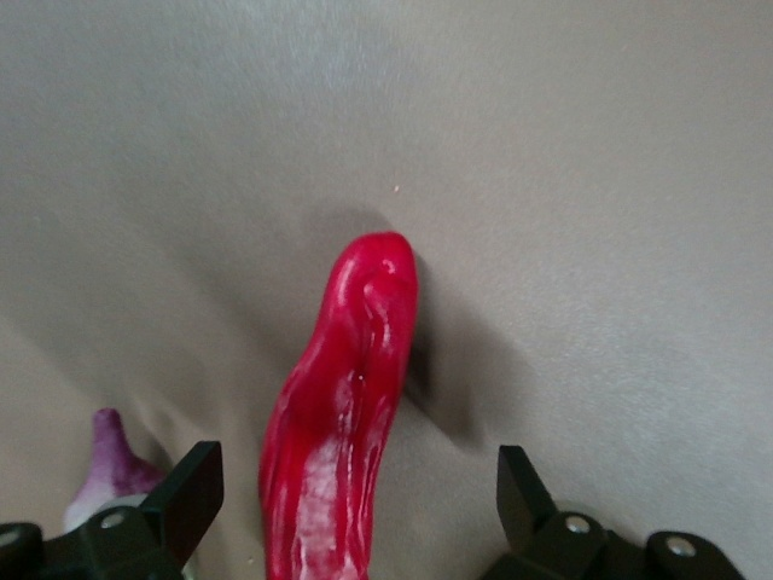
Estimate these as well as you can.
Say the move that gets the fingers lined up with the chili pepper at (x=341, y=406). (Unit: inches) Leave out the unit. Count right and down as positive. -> [-0.1, -1.3]
